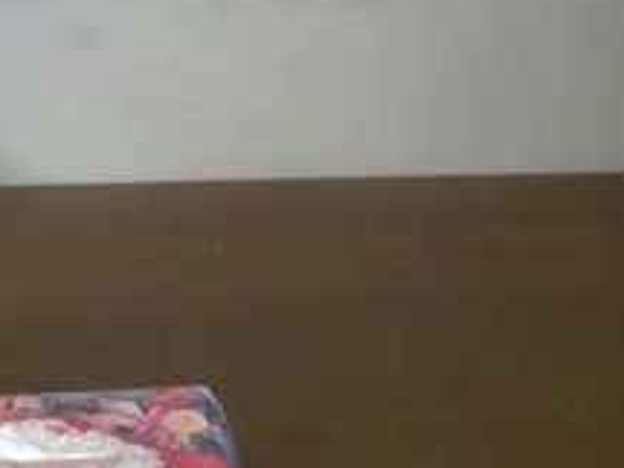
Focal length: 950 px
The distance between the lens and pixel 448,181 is 64 cm.
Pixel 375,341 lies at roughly 46 cm from the camera.
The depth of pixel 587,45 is 62 cm.
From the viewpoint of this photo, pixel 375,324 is 47 cm away.
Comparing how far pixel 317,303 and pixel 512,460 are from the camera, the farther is pixel 317,303.
